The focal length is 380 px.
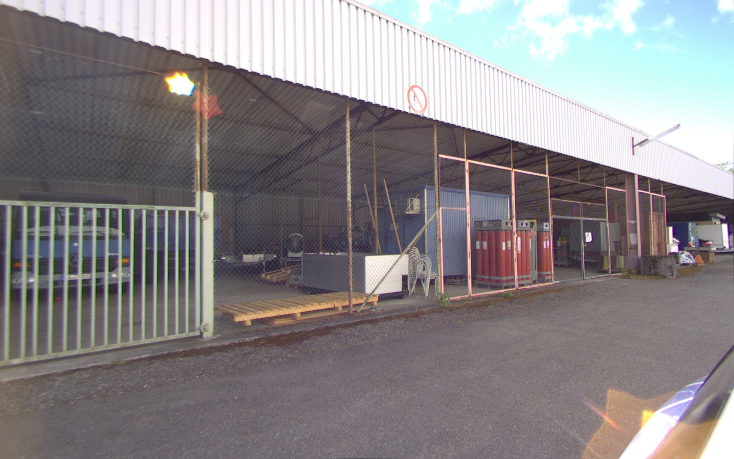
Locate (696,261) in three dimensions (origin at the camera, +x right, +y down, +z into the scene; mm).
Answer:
(16479, 1694, 18694)

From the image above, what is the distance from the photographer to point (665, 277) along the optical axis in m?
13.2

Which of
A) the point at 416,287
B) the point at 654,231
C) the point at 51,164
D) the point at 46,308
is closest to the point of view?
the point at 46,308

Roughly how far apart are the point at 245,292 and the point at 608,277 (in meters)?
11.8

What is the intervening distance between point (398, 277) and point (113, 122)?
31.6 ft

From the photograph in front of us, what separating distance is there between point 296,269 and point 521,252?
21.5 feet

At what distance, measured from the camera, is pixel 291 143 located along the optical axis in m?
14.2

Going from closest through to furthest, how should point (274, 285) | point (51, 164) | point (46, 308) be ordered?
point (46, 308)
point (274, 285)
point (51, 164)

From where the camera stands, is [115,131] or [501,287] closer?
[501,287]

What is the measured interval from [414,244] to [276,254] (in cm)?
811

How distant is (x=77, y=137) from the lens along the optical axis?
12.2 meters

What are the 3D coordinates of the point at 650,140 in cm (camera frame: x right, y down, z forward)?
(1201, -341, 1579)

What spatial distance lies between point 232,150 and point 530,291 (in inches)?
433

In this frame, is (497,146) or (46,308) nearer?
(46,308)

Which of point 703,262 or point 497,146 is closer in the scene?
point 497,146

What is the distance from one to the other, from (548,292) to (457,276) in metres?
4.24

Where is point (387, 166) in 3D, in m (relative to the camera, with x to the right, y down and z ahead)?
(1.22, -2.73, 18.45)

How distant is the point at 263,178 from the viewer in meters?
18.9

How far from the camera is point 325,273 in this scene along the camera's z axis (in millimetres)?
9086

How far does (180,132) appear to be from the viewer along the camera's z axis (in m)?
12.5

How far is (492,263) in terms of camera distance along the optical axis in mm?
10452

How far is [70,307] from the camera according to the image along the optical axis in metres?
7.97

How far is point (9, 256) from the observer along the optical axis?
4237 mm
